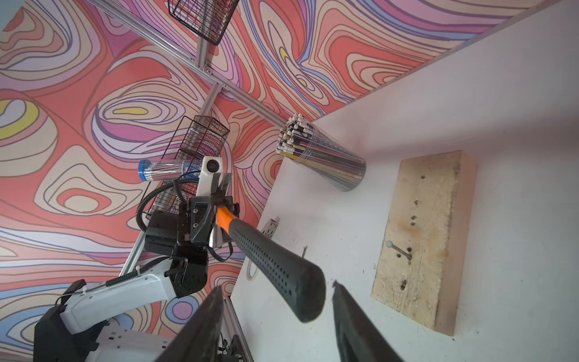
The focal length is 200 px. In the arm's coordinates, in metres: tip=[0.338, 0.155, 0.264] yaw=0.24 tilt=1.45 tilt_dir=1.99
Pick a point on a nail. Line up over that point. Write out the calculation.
Nail: pixel (389, 243)
Going straight down, the gripper lands at: (297, 302)
Gap right in the picture ≈ -0.024 m (measured parallel to the ground, though from here the point appears right of the landing spot)
Gap up in the picture ≈ 0.129 m
Picture right, in the arm's axes = (cos(yaw), sin(yaw)) = (cos(0.24), sin(0.24)) = (0.971, 0.238)
Picture up, in the arm's axes = (-sin(yaw), cos(yaw)) = (-0.238, 0.971)
Move = gap right * picture right + gap up * picture up = -0.024 * (0.971, 0.238) + 0.129 * (-0.238, 0.971) = (-0.054, 0.120) m
New position = tip + move = (0.338, 0.155) + (-0.054, 0.120) = (0.284, 0.275) m
Distance to move = sqrt((-0.054)^2 + 0.120^2) = 0.132 m
Already lined up (within 0.02 m)? 0.132 >= 0.02, so no
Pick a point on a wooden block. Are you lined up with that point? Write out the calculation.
Wooden block: pixel (417, 287)
Going straight down, the gripper lands at: (297, 302)
Gap right in the picture ≈ -0.018 m (measured parallel to the ground, though from here the point appears right of the landing spot)
Gap up in the picture ≈ 0.072 m
Picture right, in the arm's axes = (cos(yaw), sin(yaw)) = (cos(0.24), sin(0.24)) = (0.971, 0.238)
Picture up, in the arm's axes = (-sin(yaw), cos(yaw)) = (-0.238, 0.971)
Move = gap right * picture right + gap up * picture up = -0.018 * (0.971, 0.238) + 0.072 * (-0.238, 0.971) = (-0.035, 0.066) m
New position = tip + move = (0.338, 0.155) + (-0.035, 0.066) = (0.303, 0.221) m
Distance to move = sqrt((-0.035)^2 + 0.066^2) = 0.075 m
Lined up (within 0.02 m)? 0.075 >= 0.02, so no
